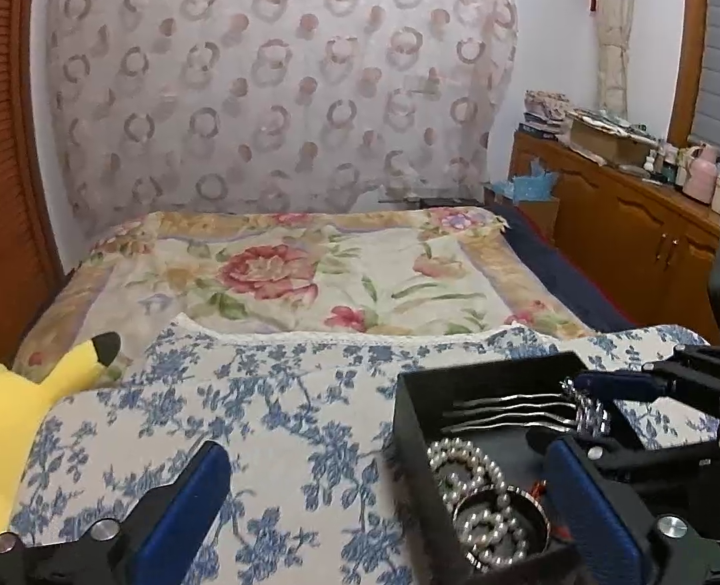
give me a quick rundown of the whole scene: It's a bedroom, with a flower-patterned cover on the bed and a patterned curtain behind it. In front, a black box holding jewellery sits on a blue-and-white floral cloth, with gripper parts at the bottom and right. A wooden cabinet with clutter on top runs along the right wall.
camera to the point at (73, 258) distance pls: 6.0 ft
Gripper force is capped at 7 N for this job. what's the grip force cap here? The gripper force is capped at 7 N.
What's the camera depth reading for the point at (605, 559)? 0.2 ft
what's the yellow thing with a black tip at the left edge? It looks like part of a yellow plush toy, with a black-tipped ear.
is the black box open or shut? Open
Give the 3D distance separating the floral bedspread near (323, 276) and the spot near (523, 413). 2.6 ft
